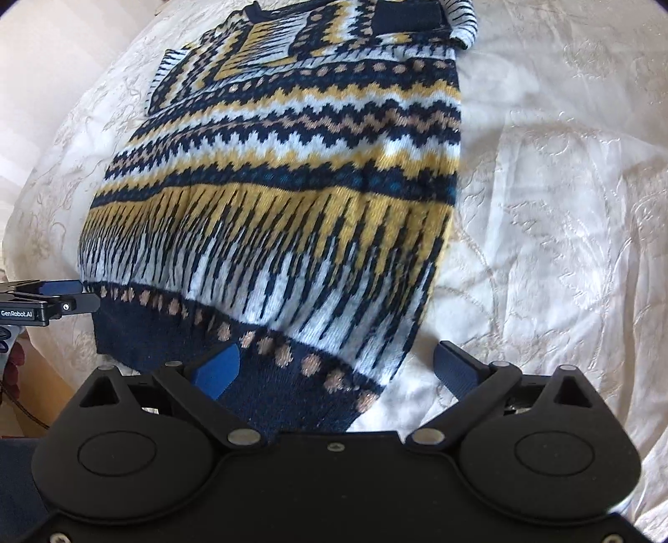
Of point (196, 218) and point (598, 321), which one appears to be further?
point (196, 218)

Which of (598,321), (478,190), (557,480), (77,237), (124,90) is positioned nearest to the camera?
(557,480)

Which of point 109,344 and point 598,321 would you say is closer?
point 598,321

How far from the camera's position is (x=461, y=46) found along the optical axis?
0.189m

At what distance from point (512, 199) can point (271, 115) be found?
190mm

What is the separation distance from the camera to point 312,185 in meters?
0.181

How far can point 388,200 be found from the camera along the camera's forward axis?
15.8cm

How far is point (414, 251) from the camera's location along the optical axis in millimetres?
145

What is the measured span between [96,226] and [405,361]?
1.084ft

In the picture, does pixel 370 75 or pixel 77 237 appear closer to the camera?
pixel 370 75

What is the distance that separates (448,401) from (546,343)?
0.055 meters

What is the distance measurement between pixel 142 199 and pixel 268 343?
0.204m

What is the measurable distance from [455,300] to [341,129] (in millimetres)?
136

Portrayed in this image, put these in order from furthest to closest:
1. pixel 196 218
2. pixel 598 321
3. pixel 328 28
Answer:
pixel 328 28
pixel 196 218
pixel 598 321

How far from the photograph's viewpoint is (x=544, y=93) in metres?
0.158

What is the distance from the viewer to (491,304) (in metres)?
0.134

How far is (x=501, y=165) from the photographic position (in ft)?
0.472

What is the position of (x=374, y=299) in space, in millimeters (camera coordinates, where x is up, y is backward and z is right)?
(-10, -148, 17)

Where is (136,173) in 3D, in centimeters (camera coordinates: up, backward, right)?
(11.1, -26.9, -21.6)

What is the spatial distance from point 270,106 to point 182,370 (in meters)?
0.220

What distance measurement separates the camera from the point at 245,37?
287mm

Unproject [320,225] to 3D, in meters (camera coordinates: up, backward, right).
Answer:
(0.028, -0.165, -0.009)

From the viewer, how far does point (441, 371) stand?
0.404ft
